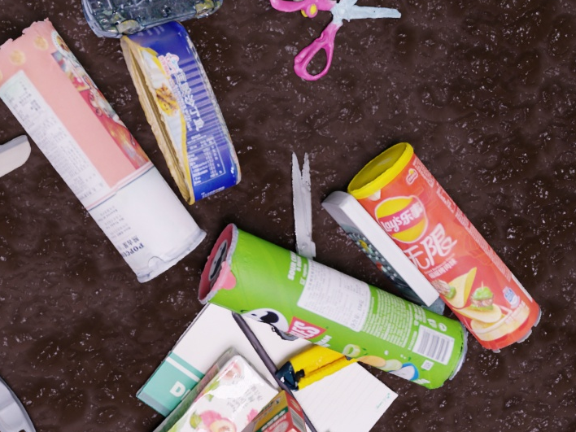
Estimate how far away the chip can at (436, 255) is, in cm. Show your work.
Edge pixels: (372, 159), (527, 338)
Physical size parallel to the image plane ~ 22.5 cm
Size in the image = sqrt((527 - 372)**2 + (338 - 159)**2) = 237 px
Focal length ~ 750 px
Distance = focal length * physical size / size in the image = 750 * 22.5 / 237 = 71.2 cm
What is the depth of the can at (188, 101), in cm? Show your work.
Edge pixels: (148, 28), (216, 193)
Physical size parallel to the image plane ~ 15.0 cm
Size in the image = sqrt((216 - 148)**2 + (193 - 28)**2) = 178 px
Distance = focal length * physical size / size in the image = 750 * 15.0 / 178 = 63.2 cm
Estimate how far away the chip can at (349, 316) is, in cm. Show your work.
Edge pixels: (206, 260), (460, 369)
Physical size parallel to the image plane ~ 24.3 cm
Size in the image = sqrt((460 - 206)**2 + (369 - 260)**2) = 276 px
Distance = focal length * physical size / size in the image = 750 * 24.3 / 276 = 66.0 cm
